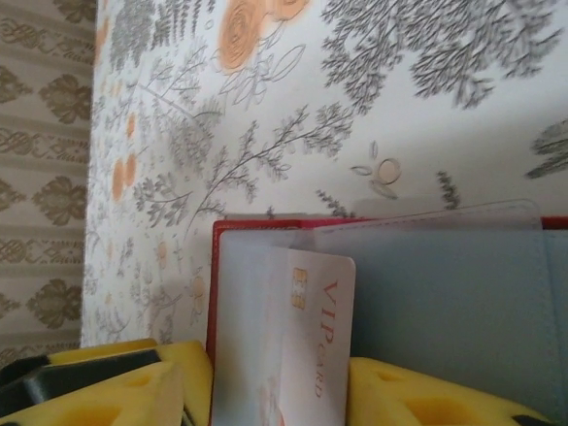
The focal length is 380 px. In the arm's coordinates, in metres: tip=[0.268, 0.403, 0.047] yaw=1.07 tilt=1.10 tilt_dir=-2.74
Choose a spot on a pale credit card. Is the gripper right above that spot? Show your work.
Pale credit card: pixel (311, 330)
Spot straight below the gripper: (307, 369)
Offset right in the picture ≈ 0.001 m
Offset up in the picture ≈ 0.010 m
Picture right, in the arm's axes = (cos(yaw), sin(yaw)) = (cos(1.07), sin(1.07)) = (0.480, 0.877)
Picture up, in the arm's axes = (-sin(yaw), cos(yaw)) = (-0.877, 0.480)
Move = offset right × picture right + offset up × picture up = 0.001 × (0.480, 0.877) + 0.010 × (-0.877, 0.480) = (-0.008, 0.006) m
Target = tip + move = (0.268, 0.403) + (-0.008, 0.006) = (0.260, 0.409) m
Length of the move = √((-0.008)² + 0.006²) = 0.010 m
Lined up (within 0.02 m)? 0.010 < 0.02, so yes
